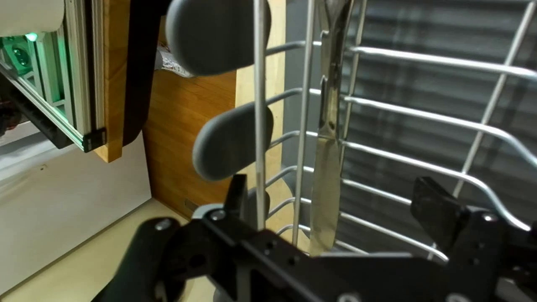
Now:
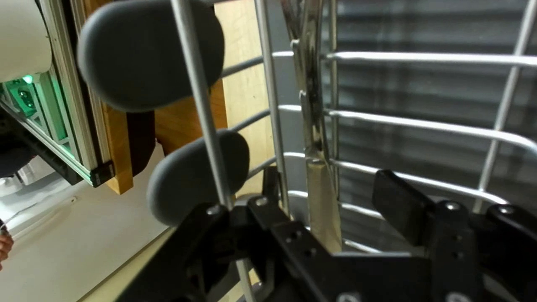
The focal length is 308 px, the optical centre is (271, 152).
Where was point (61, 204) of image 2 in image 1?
[29, 171]
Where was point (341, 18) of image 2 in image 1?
[366, 19]
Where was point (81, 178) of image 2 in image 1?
[71, 142]
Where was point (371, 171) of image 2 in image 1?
[372, 153]
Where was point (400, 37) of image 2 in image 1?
[413, 41]
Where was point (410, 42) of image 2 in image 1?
[421, 45]
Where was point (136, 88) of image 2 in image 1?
[207, 55]
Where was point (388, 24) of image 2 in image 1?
[403, 29]
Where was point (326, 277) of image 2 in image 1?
on the gripper
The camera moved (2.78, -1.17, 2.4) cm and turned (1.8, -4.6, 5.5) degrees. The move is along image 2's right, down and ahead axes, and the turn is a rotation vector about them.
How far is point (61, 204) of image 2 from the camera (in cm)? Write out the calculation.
In image 1: (29, 171)
Lens distortion: small
With the camera's turn undone = (29, 171) rotated by (-1.8, 4.6, -5.5) degrees = (69, 200)
Parallax in x = 69 − 61 = 8 px, too small to triangulate
Estimated depth ≈ 168.1 cm
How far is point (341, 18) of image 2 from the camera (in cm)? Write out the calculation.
In image 1: (366, 19)
Lens distortion: small
With the camera's turn undone = (366, 19) rotated by (-1.8, 4.6, -5.5) degrees = (379, 17)
Parallax in x = 379 − 341 = 38 px
Pixels from centre = 379 − 271 = 108 px
Depth = (focal length × move right − pixels from centre × move ahead) ÷ parallax = (308 × 2.78 − 108 × 2.4) ÷ 38 = (856.24 − 259.2) ÷ 38 = 597.04 ÷ 38 = 15.7 cm
